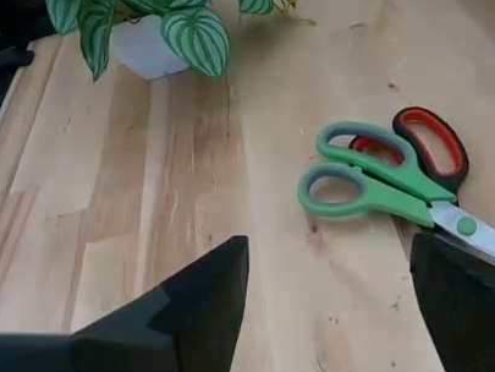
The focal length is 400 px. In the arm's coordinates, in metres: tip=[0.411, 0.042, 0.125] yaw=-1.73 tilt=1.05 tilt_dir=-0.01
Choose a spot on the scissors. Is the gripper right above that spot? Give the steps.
Scissors: pixel (407, 190)
Going straight down, the gripper lands at: (370, 367)
Gap right in the picture ≈ 0.036 m
Gap up in the picture ≈ 0.097 m
Picture right, in the arm's axes = (cos(yaw), sin(yaw)) = (cos(-1.73), sin(-1.73)) = (-0.159, -0.987)
Picture up, in the arm's axes = (-sin(yaw), cos(yaw)) = (0.987, -0.159)
Move = gap right * picture right + gap up * picture up = 0.036 * (-0.159, -0.987) + 0.097 * (0.987, -0.159) = (0.090, -0.051) m
New position = tip + move = (0.411, 0.042) + (0.090, -0.051) = (0.501, -0.009) m
Distance to move = sqrt(0.090^2 + (-0.051)^2) = 0.103 m
Lined up (within 0.02 m)? 0.103 >= 0.02, so no
